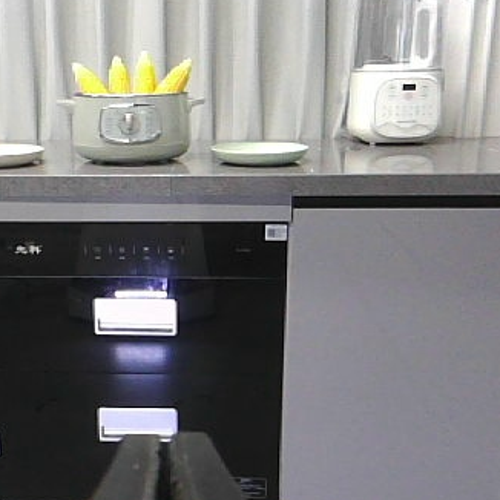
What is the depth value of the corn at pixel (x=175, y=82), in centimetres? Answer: 156.9 centimetres
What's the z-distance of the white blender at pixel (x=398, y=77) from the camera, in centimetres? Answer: 171.4 centimetres
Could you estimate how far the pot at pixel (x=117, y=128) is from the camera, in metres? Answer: 1.466 metres
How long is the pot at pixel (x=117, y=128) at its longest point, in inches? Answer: 9.2 inches
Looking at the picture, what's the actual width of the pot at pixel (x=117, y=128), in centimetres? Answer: 13.1 centimetres
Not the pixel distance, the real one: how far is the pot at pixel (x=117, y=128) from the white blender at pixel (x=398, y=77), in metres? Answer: 0.683 metres
